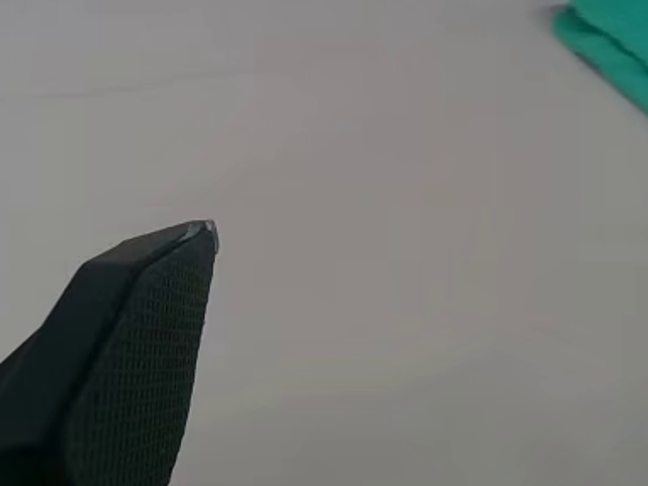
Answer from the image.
Q1. Depth to the surface at (193, 346), please. Report lengths in cm. Return JSON.
A1. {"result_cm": 9.8}

Q2. How far is the surface at (44, 359) from where the picture was taken? Report lengths in cm. Return JSON.
A2. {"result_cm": 6.7}

Q3. Could you estimate how far the surface at (515, 5) is from the camera? Report lengths in cm. Return JSON.
A3. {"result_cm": 32.3}

Q4. Compute the depth of the surface at (186, 310) in camera coordinates. Report lengths in cm. Return JSON.
A4. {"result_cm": 9.5}

Q5. Give me the range from the camera to the surface at (158, 446). Report lengths in cm. Return JSON.
A5. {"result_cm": 8.3}

Q6. Roughly how far is the surface at (515, 5) from the surface at (158, 446) in the actual scene? Report lengths in cm. Return JSON.
A6. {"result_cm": 30.3}

